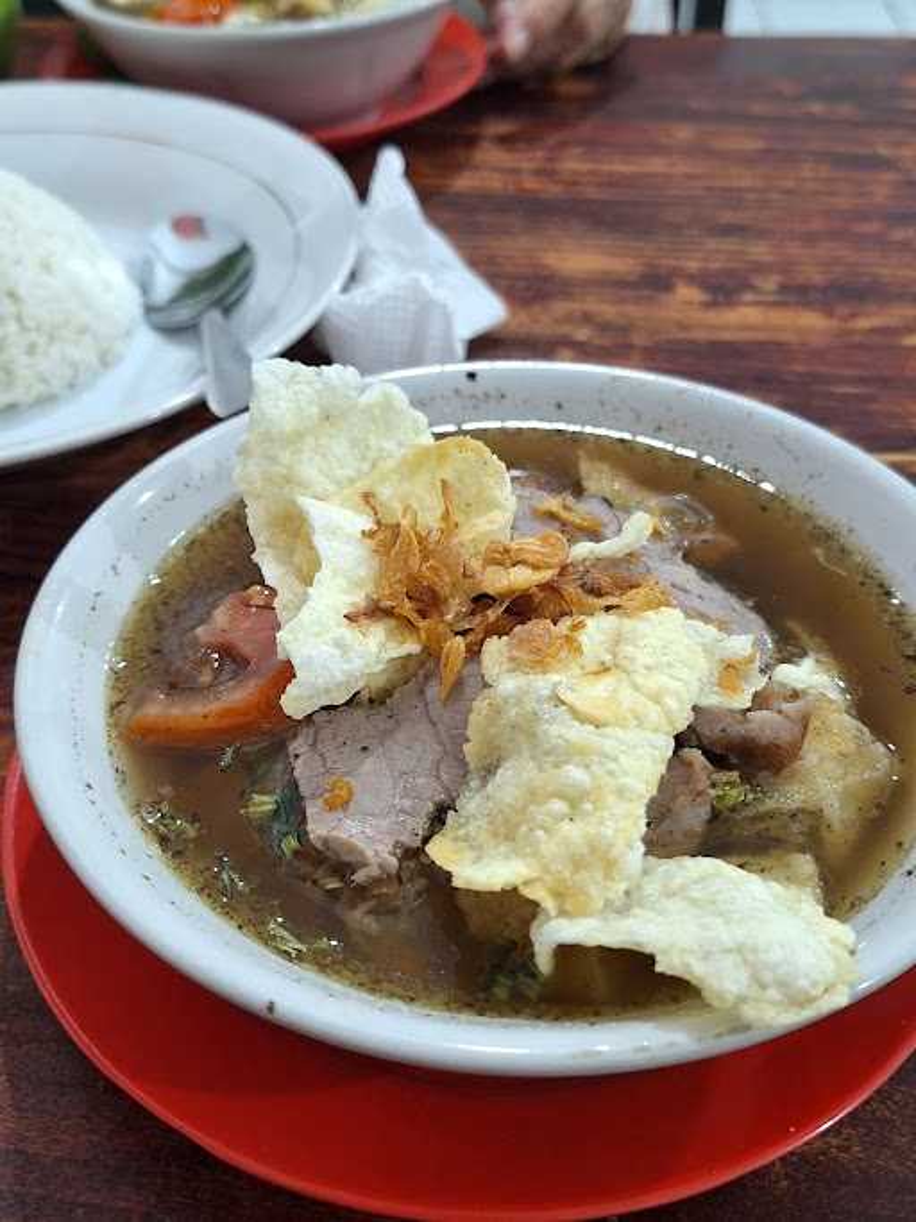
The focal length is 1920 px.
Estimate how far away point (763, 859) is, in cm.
41.8
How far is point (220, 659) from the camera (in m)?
0.464
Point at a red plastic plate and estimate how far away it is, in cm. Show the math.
Pixel: (392, 113)
Edges: (38, 70), (474, 84)
Span in the image = √((474 − 38)² + (84 − 70)²) = 436 px
Real span ≈ 17.1 cm
Distance from the camera = focal length × real span ÷ span in the image = 1920 × 17.1 ÷ 436 = 75.3 cm
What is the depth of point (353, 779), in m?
0.417
